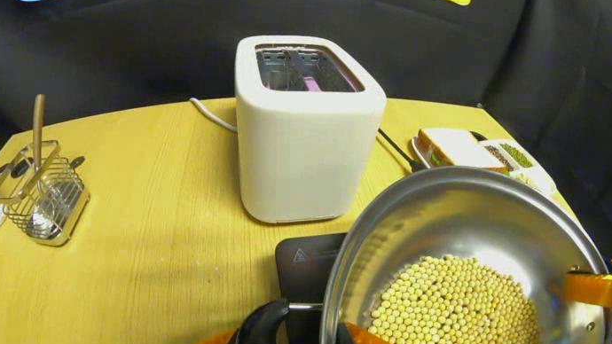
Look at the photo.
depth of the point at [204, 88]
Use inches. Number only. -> 22.8
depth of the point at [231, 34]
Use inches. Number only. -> 19.9
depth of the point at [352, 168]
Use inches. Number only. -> 10.1
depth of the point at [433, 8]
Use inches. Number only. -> 20.2
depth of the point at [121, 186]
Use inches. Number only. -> 12.8
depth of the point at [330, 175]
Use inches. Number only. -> 10.2
